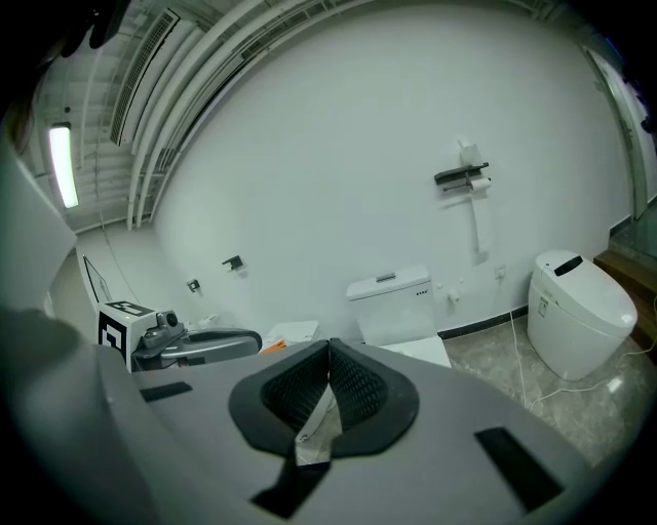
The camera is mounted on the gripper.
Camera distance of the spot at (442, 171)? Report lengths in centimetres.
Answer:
63.6 cm
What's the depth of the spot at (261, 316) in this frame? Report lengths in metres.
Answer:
1.486 m
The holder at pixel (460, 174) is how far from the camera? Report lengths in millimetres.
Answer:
581 mm
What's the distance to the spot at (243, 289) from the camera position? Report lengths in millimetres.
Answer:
1427 mm
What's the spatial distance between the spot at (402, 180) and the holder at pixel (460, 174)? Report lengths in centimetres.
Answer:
30.6 cm
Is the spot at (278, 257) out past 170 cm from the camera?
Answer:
No
